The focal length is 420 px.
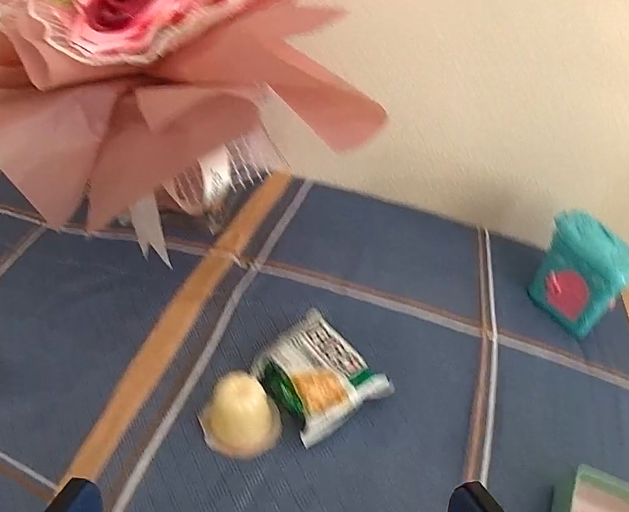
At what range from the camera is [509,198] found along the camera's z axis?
0.424m

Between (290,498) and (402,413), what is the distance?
0.094 meters

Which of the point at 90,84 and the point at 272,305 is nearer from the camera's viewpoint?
the point at 90,84

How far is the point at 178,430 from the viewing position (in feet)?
0.741

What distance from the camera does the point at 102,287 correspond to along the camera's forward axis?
310mm

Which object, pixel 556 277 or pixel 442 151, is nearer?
pixel 556 277

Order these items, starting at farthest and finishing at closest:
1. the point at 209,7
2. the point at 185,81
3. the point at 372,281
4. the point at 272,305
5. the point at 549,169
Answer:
the point at 549,169
the point at 372,281
the point at 272,305
the point at 185,81
the point at 209,7

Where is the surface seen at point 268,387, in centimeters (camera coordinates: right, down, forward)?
(-2.8, 8.1, 24.9)

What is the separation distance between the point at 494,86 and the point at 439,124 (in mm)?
73

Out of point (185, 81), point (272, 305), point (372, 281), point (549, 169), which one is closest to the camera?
point (185, 81)

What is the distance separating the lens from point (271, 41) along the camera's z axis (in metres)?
0.211

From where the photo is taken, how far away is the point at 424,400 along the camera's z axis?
0.263 m

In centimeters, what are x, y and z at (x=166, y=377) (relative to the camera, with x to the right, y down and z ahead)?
(-9.8, 7.7, 25.3)

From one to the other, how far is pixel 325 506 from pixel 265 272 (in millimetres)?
191

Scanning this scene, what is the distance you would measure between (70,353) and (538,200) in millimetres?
468

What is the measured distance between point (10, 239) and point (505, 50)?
1.714 feet

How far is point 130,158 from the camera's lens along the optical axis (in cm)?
24.6

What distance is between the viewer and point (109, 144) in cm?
25.7

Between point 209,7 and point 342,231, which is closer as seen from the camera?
point 209,7

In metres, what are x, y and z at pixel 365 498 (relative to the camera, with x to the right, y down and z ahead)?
(0.032, 0.136, 0.208)

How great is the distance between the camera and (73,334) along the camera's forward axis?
27.0cm

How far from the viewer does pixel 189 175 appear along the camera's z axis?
0.254 m

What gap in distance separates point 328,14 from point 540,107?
0.264 m
